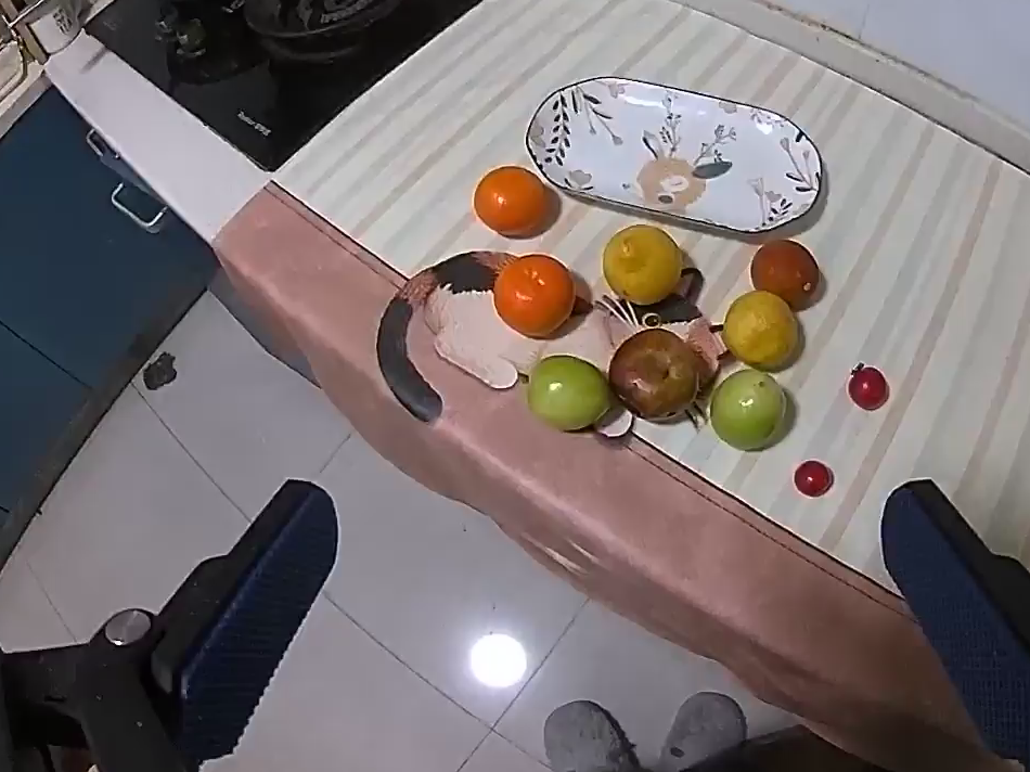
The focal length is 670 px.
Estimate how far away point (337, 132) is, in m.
0.652
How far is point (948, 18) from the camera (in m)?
0.562
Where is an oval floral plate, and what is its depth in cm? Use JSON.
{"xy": [646, 148], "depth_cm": 62.0}
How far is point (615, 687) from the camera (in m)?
1.030
